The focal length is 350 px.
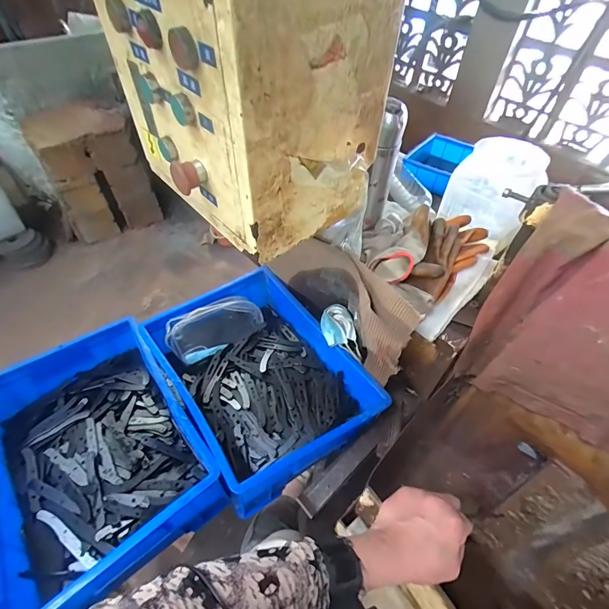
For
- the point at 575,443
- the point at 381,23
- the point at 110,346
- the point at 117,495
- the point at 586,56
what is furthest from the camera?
the point at 586,56

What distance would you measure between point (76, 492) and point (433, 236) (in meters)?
0.721

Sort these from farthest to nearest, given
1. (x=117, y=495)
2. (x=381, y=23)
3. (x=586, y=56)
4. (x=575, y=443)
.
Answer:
(x=586, y=56), (x=117, y=495), (x=575, y=443), (x=381, y=23)

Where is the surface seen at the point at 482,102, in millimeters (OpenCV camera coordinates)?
(1143, -1297, 2278)

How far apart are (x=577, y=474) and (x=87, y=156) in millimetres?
2261

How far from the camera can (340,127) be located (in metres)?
0.392

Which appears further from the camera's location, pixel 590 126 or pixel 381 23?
pixel 590 126

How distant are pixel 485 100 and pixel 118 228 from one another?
97.11 inches

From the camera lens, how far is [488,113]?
2.269m

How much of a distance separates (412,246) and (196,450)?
1.568 feet

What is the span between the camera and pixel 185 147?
435 millimetres

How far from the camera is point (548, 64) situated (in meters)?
1.944

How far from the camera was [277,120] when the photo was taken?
0.328 m

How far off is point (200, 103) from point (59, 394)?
629 mm

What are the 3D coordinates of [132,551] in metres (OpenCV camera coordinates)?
(-0.223, 0.322, 0.462)

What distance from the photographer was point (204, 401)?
68.6 cm

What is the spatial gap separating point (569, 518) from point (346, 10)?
625 millimetres

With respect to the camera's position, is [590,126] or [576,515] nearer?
[576,515]

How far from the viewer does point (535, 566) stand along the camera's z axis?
0.488 m

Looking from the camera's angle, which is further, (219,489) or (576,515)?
(219,489)

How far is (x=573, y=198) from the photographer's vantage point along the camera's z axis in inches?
16.48

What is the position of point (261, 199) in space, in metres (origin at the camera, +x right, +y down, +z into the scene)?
(-0.046, -0.112, 0.377)

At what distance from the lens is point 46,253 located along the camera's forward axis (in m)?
1.929
